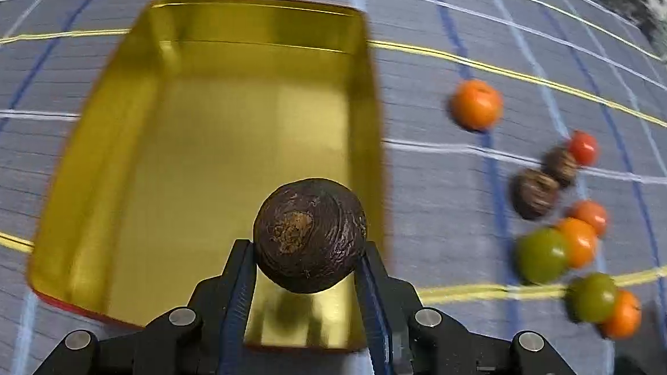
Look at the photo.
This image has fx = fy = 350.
Is the dark brown fruit near (536, 190) positioned on the right or on the left of the dark wrinkled round fruit near (309, 226), as seen in the image?
right
Using the dark wrinkled round fruit near (309, 226) as the baseline, is the orange near (475, 104) farther from the camera or closer to it?
farther
Can you confirm whether the dark wrinkled round fruit near (309, 226) is wider than 5 cm? (yes/no)
no
To be at the dark brown fruit near (536, 190), must the dark wrinkled round fruit near (309, 226) go farther from the camera or closer to it?
farther
Horizontally in the photo, is the path from the dark wrinkled round fruit near (309, 226) to the orange near (475, 104) to the right or to the left?
right
With the orange near (475, 104) as the reference, is the dark brown fruit near (536, 190) down or up on screen?
down
To drag the orange near (475, 104) across to the dark wrinkled round fruit near (309, 226), does it go up or down in the image?
down
